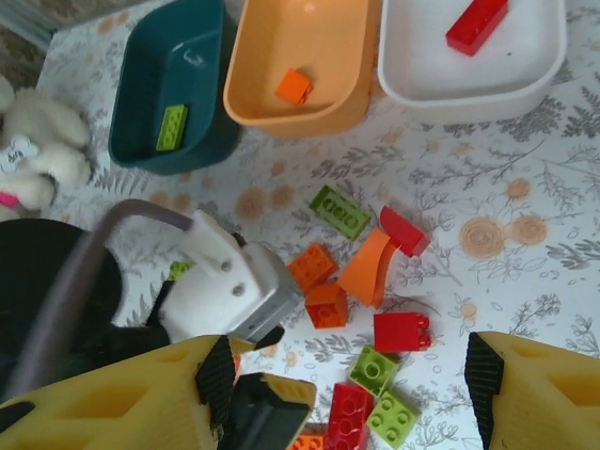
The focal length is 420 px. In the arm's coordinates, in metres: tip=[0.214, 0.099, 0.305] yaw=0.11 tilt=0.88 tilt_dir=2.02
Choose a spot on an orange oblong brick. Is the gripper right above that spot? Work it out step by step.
Orange oblong brick: at (326, 303)
Spot straight below the gripper: (480, 355)
Error right in the picture: about -0.130 m
Error up in the picture: about 0.049 m
Picture right, in the arm's axes = (cos(yaw), sin(yaw)) = (cos(0.11), sin(0.11)) = (0.994, 0.110)
Picture up, in the arm's axes = (-sin(yaw), cos(yaw)) = (-0.110, 0.994)
Move = error right * picture right + error up * picture up = -0.130 * (0.994, 0.110) + 0.049 * (-0.110, 0.994) = (-0.135, 0.034) m
Target = tip + move = (0.214, 0.099) + (-0.135, 0.034) = (0.079, 0.133) m
Distance to move = sqrt((-0.135)^2 + 0.034^2) = 0.139 m
Lined up (within 0.02 m)? 0.139 >= 0.02, so no
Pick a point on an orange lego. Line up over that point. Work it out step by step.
Orange lego: at (295, 87)
Spot straight below the gripper: (480, 355)
Error right in the picture: about -0.167 m
Error up in the picture: about 0.296 m
Picture right, in the arm's axes = (cos(yaw), sin(yaw)) = (cos(0.11), sin(0.11)) = (0.994, 0.110)
Picture up, in the arm's axes = (-sin(yaw), cos(yaw)) = (-0.110, 0.994)
Move = error right * picture right + error up * picture up = -0.167 * (0.994, 0.110) + 0.296 * (-0.110, 0.994) = (-0.199, 0.276) m
Target = tip + move = (0.214, 0.099) + (-0.199, 0.276) = (0.015, 0.375) m
Distance to move = sqrt((-0.199)^2 + 0.276^2) = 0.340 m
Lined up before moving (within 0.02 m)? 0.340 >= 0.02, so no
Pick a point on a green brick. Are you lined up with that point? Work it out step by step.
Green brick: at (331, 205)
Spot straight below the gripper: (480, 355)
Error right in the picture: about -0.129 m
Error up in the picture: about 0.148 m
Picture right, in the arm's axes = (cos(yaw), sin(yaw)) = (cos(0.11), sin(0.11)) = (0.994, 0.110)
Picture up, in the arm's axes = (-sin(yaw), cos(yaw)) = (-0.110, 0.994)
Move = error right * picture right + error up * picture up = -0.129 * (0.994, 0.110) + 0.148 * (-0.110, 0.994) = (-0.145, 0.133) m
Target = tip + move = (0.214, 0.099) + (-0.145, 0.133) = (0.069, 0.232) m
Distance to move = sqrt((-0.145)^2 + 0.133^2) = 0.197 m
Lined up (within 0.02 m)? 0.197 >= 0.02, so no
